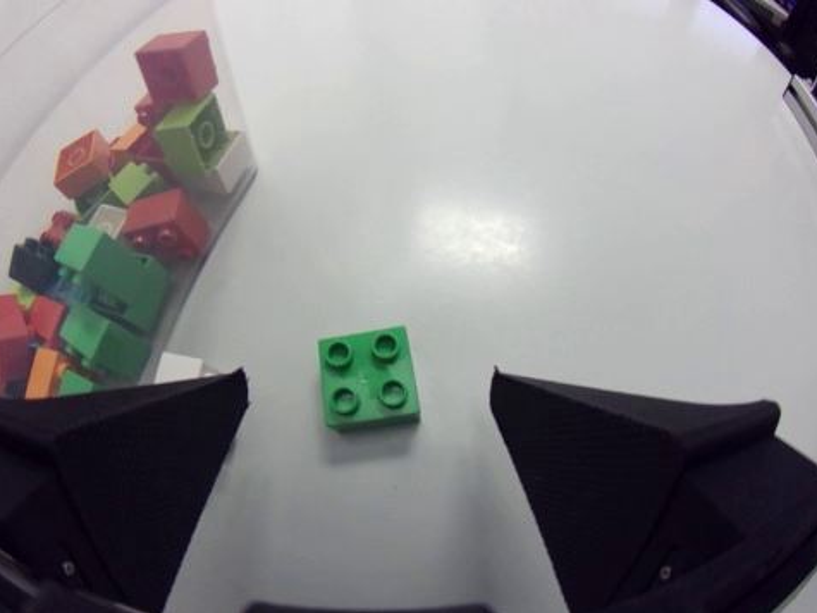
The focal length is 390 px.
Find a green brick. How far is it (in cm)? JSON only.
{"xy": [367, 362], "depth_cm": 13.1}
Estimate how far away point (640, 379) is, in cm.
12.8
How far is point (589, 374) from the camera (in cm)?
13.3
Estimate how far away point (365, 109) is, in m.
0.222
